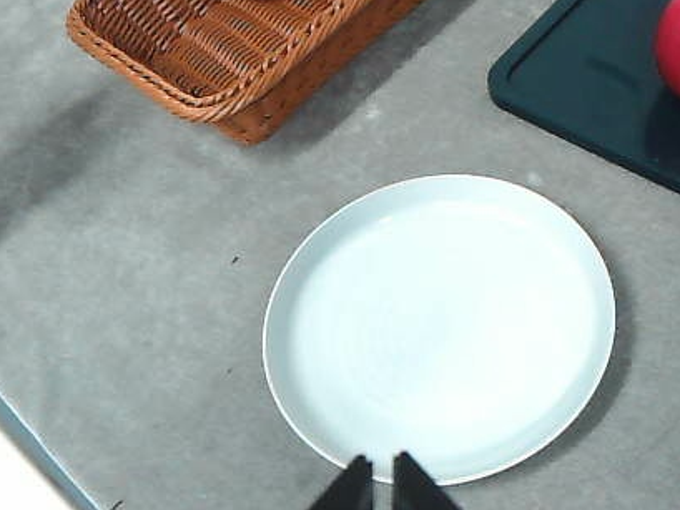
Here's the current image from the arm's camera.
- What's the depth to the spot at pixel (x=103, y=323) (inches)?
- 18.4 inches
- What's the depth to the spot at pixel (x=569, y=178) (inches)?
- 17.1 inches
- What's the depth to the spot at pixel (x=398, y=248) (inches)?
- 17.1 inches
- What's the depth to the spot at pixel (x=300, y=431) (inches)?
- 14.7 inches
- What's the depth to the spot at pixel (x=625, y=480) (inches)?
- 13.1 inches
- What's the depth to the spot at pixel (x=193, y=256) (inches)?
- 18.9 inches
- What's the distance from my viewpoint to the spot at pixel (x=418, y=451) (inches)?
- 14.3 inches
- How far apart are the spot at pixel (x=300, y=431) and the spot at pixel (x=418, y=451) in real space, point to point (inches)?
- 2.4 inches
